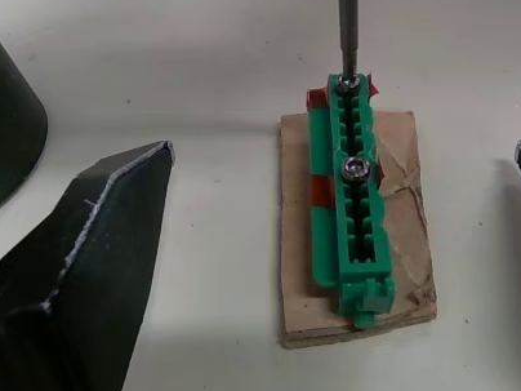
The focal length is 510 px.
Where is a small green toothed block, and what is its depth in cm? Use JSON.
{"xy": [351, 244], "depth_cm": 8.6}
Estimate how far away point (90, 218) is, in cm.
6.6
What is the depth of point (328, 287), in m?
0.09
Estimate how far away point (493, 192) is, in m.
0.10
